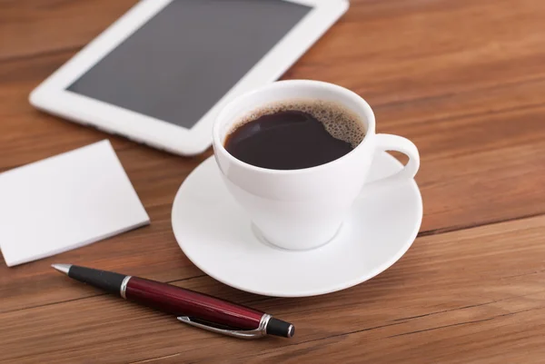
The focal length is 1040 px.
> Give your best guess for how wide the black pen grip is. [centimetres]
Measured across, the black pen grip comes to 0.9 centimeters.
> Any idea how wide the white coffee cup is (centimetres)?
In reality, the white coffee cup is 9.0 centimeters wide.
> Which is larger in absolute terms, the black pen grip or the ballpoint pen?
The larger object between the black pen grip and the ballpoint pen turns out to be the ballpoint pen.
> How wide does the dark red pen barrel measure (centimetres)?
The dark red pen barrel is roughly 1.3 centimeters across.
